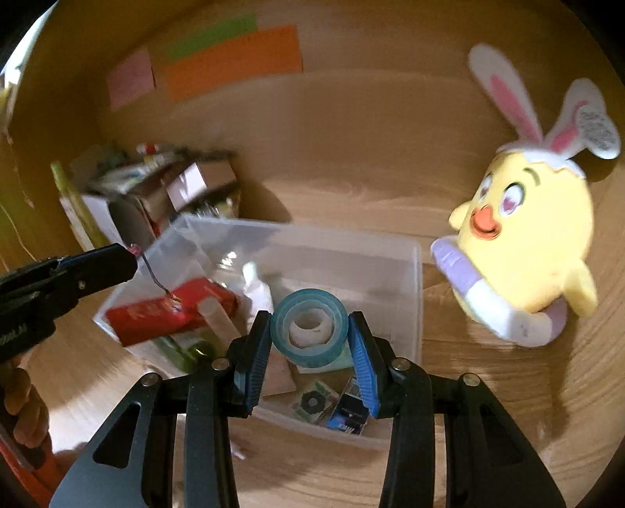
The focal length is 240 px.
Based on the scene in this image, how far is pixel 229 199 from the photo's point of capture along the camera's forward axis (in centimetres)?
30.1

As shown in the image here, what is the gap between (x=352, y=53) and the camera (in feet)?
0.59

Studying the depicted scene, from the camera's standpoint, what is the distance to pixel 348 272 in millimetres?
239

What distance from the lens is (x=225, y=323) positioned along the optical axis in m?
0.16

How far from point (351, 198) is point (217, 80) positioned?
0.796 feet

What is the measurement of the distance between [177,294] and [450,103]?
1.135 feet

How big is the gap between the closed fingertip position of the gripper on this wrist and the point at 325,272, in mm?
123

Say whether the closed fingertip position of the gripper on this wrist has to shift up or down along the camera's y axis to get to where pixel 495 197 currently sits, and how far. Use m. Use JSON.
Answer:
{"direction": "up", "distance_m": 0.088}

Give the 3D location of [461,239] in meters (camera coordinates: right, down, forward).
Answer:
(0.144, -0.019, 0.194)

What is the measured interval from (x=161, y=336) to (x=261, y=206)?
24.7 cm

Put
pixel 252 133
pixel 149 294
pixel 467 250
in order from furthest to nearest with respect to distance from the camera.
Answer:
pixel 252 133 → pixel 149 294 → pixel 467 250

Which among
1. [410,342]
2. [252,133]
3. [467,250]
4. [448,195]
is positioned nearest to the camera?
[410,342]

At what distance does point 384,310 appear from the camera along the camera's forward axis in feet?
0.76

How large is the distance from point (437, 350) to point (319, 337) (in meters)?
0.15

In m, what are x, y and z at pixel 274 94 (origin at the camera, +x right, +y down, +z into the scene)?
(-0.039, -0.196, 0.236)

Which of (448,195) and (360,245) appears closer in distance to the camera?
(360,245)

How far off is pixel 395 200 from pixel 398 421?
279mm

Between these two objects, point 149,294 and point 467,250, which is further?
point 149,294

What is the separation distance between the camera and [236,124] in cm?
27.6

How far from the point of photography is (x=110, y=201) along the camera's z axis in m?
0.22

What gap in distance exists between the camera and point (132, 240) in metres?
0.28

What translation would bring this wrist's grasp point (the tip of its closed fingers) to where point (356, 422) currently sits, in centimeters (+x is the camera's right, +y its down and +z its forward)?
(3.5, 8.7, 2.1)

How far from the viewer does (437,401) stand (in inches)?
2.40

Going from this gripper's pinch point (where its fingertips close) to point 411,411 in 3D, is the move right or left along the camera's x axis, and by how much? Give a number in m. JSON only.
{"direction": "right", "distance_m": 0.028}

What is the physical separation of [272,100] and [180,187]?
0.533ft

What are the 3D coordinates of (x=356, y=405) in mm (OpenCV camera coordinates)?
(37, 113, 160)

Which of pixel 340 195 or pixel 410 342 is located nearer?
pixel 410 342
